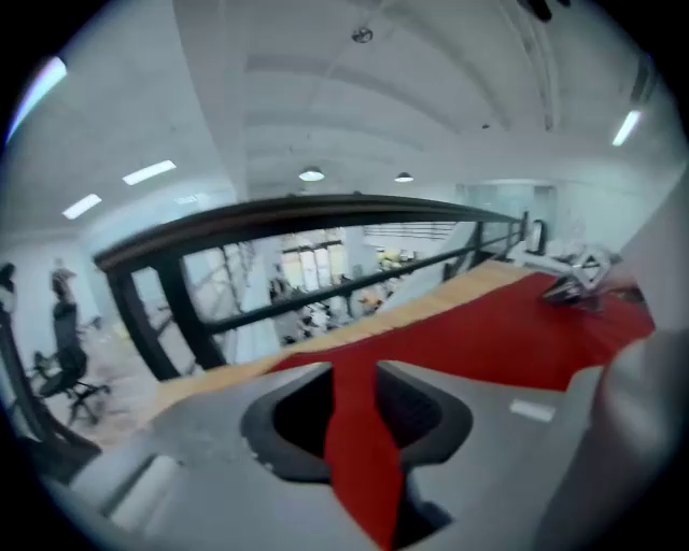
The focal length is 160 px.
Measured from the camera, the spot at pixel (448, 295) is 39.4 cm away.
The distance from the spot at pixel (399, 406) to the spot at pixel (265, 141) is 504.7 cm.
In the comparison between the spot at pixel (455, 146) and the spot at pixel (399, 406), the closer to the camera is the spot at pixel (399, 406).
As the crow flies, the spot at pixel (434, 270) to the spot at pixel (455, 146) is 397.4 cm.
